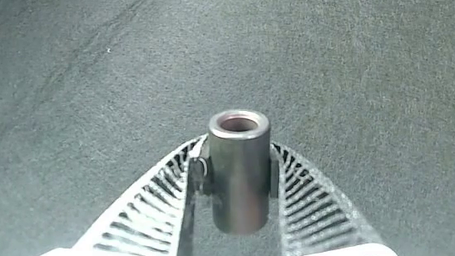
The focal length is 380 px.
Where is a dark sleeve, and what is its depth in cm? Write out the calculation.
Location: (238, 178)
Edges: (235, 234), (239, 110)
Size in the image = sqrt((239 - 235)**2 + (234 - 110)**2) = 124 px
Actual size ~ 4.1 cm
Depth = focal length * actual size / size in the image = 380 * 4.1 / 124 = 12.6 cm
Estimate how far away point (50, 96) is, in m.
0.23
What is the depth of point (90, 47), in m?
0.25
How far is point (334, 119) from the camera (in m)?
0.21
